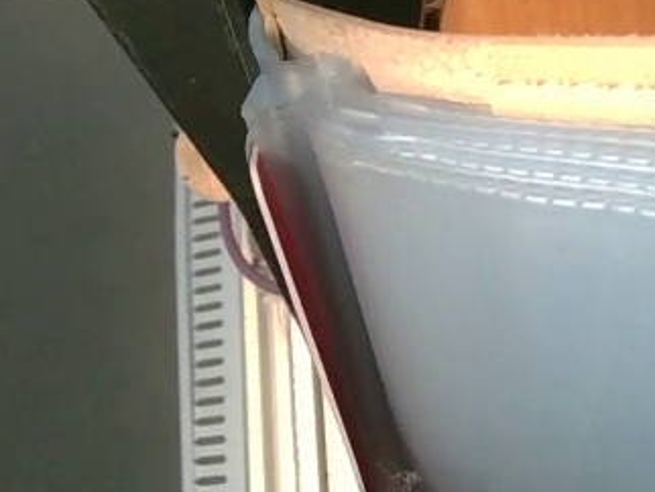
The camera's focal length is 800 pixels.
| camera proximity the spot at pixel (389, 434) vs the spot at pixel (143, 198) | The spot at pixel (389, 434). |
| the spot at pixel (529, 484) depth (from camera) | 8.4 centimetres. |
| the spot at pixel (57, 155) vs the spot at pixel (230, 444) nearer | The spot at pixel (230, 444). |
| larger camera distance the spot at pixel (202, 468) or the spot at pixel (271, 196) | The spot at pixel (202, 468). |
